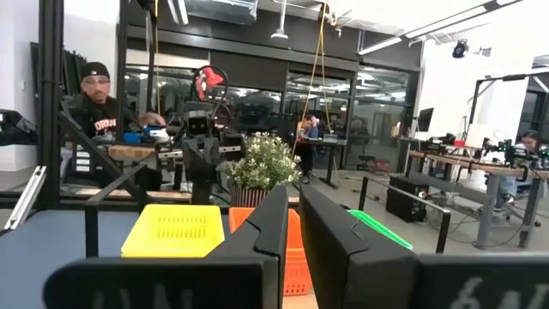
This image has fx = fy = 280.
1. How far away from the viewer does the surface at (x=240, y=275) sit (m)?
0.034 m
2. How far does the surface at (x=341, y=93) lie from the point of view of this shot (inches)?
181.6 in
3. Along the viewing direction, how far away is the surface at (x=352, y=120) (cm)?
466.8 cm
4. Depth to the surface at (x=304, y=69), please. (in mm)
4460 mm
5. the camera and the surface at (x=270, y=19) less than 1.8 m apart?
no
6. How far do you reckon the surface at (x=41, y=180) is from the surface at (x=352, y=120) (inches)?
176.6 in
